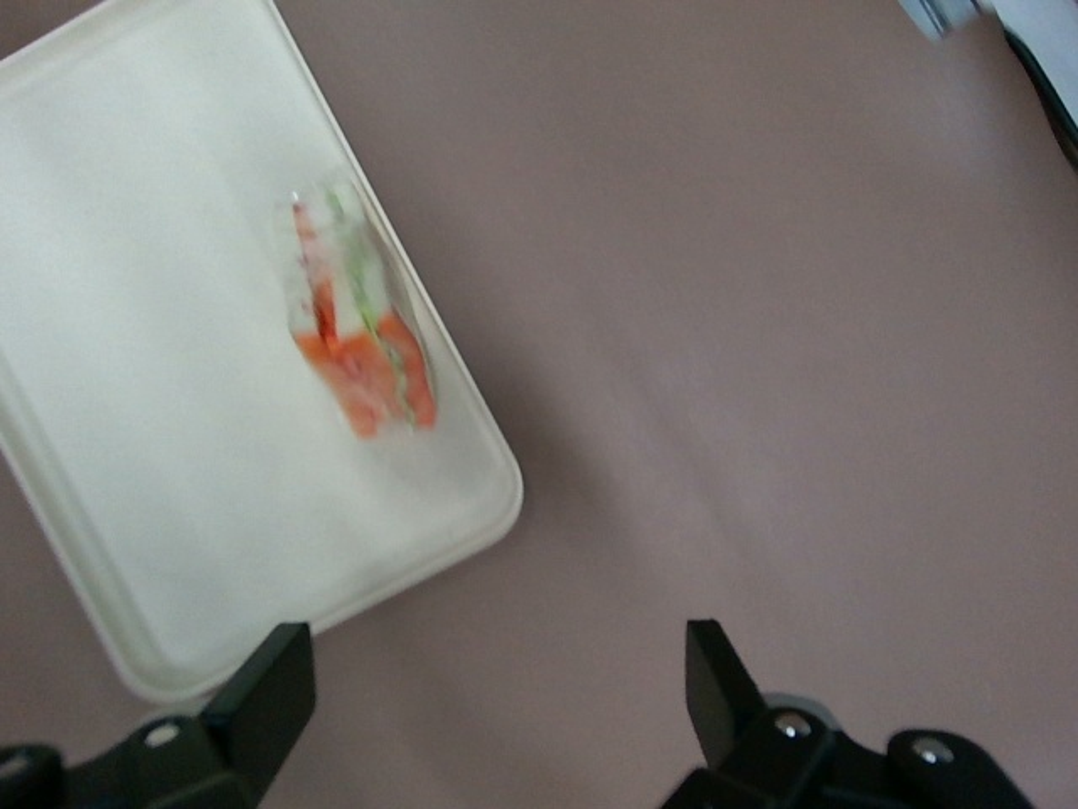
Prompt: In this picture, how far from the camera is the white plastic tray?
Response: 38.5cm

